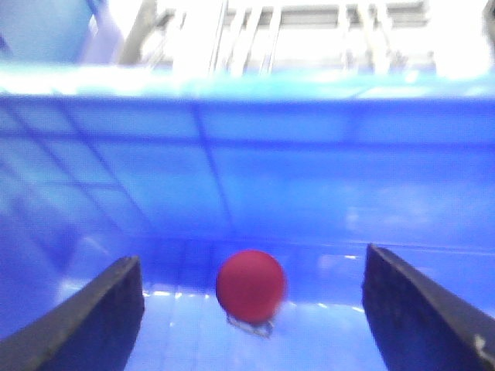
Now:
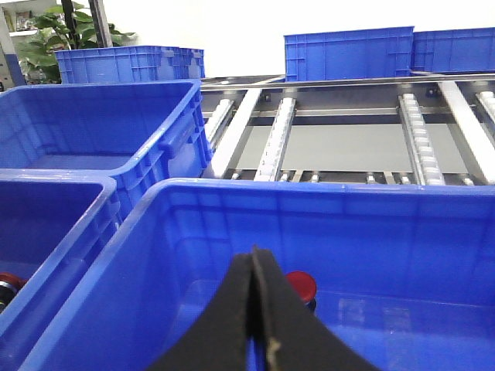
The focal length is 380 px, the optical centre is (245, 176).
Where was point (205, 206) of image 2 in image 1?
[42, 132]
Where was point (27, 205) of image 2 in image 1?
out of view
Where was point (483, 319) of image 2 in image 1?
out of view
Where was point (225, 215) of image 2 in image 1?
[92, 147]
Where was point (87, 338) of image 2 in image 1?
out of view
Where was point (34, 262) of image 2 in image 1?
out of view
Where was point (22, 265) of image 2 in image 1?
out of view
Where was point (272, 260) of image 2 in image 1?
on the gripper
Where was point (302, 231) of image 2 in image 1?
[253, 171]
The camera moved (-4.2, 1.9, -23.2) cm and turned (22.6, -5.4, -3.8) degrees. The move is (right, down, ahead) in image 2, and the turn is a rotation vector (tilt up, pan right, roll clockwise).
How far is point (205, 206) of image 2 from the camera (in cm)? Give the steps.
In image 1: (42, 132)
Lens distortion: small
Without the rotation = (42, 132) rotated by (-22.6, 5.4, 3.8) degrees = (80, 271)
Disparity in x = 80 - 205 = -125 px
Pixels from centre = 80 - 245 = -165 px
Depth = (focal length * move right - pixels from centre * move ahead) / disparity = (380 * (-4.2) - (-165) * (-23.2)) / (-125) = (-1596 - 3828) / (-125) = -5424 / (-125) = 43.4 cm
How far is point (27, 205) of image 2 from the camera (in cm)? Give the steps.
In image 1: out of view, so can't triangulate
Estimated depth ≈ 50.7 cm
